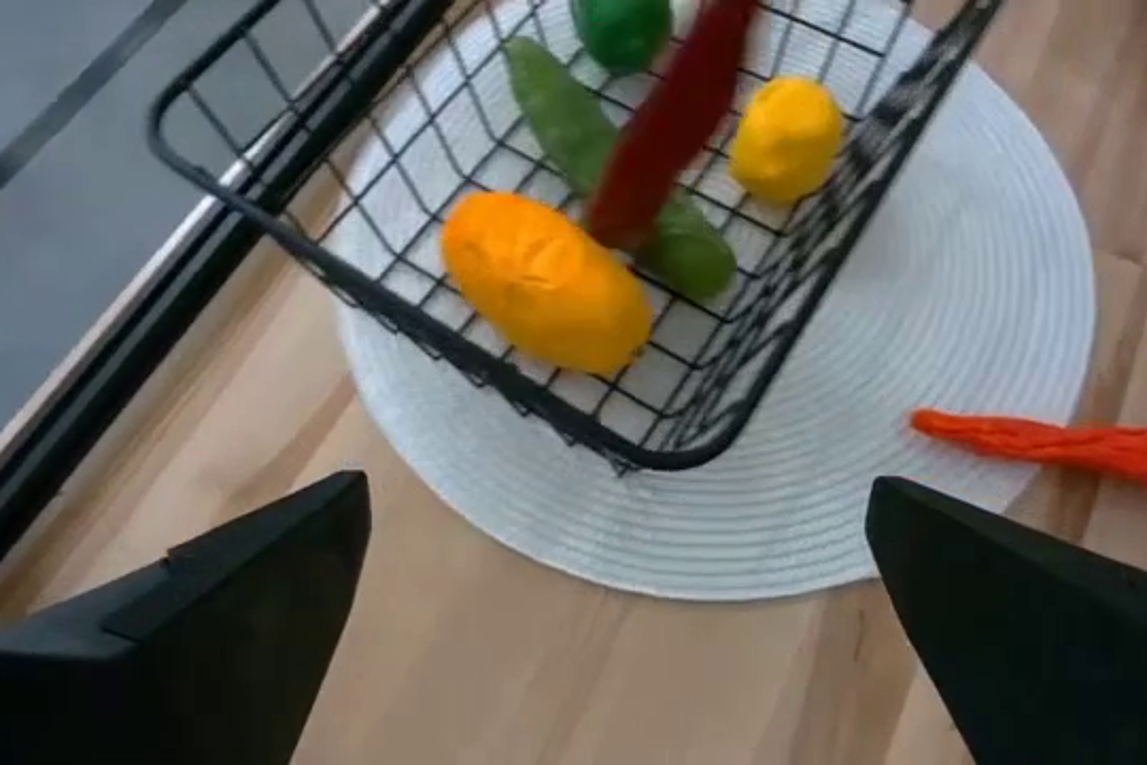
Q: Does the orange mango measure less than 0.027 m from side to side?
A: nope
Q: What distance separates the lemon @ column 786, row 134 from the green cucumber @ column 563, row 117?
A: 0.105 m
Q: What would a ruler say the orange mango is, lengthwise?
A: 0.100 m
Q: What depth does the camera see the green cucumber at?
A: 0.331 m
